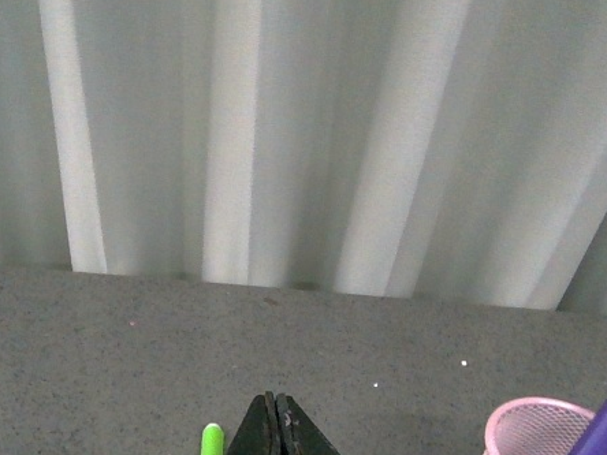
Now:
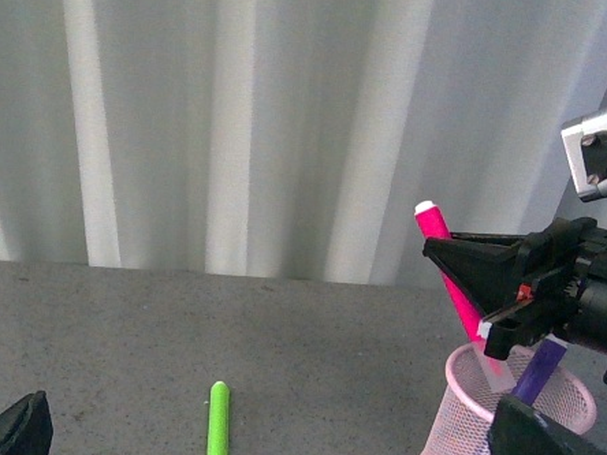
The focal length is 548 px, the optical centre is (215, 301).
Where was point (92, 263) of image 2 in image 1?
[75, 267]
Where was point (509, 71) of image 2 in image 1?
[558, 58]
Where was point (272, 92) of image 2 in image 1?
[280, 80]
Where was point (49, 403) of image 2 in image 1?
[15, 448]
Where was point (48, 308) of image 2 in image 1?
[22, 324]
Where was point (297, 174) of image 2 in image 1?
[306, 173]
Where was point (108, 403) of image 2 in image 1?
[83, 448]
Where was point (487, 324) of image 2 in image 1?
moved
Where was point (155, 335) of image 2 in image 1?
[141, 359]
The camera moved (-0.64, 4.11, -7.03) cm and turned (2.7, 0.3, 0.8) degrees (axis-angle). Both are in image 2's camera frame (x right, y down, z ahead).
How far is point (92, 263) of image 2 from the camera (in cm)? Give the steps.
Same point in image 1: (75, 267)
Lens distortion: small
Without the rotation = (75, 267) rotated by (-2.7, -0.3, -0.8) degrees = (72, 295)
Parallax in y = 295 − 263 = 32 px
Pixels from centre = 295 − 301 = -6 px
Depth = (focal length × move down − pixels from centre × move ahead) ÷ parallax = (548 × 4.11 − (-6) × (-7.03)) ÷ 32 = (2252.28 − 42.18) ÷ 32 = 2210.1 ÷ 32 = 69.1 cm
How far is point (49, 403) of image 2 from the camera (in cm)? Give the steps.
Same point in image 1: (15, 448)
Lens distortion: small
Without the rotation = (15, 448) rotated by (-2.7, -0.3, -0.8) degrees = (11, 479)
Parallax in y = 479 − 403 = 76 px
Pixels from centre = 479 − 301 = 178 px
Depth = (focal length × move down − pixels from centre × move ahead) ÷ parallax = (548 × 4.11 − 178 × (-7.03)) ÷ 76 = (2252.28 − (-1251.34)) ÷ 76 = 3503.62 ÷ 76 = 46.1 cm
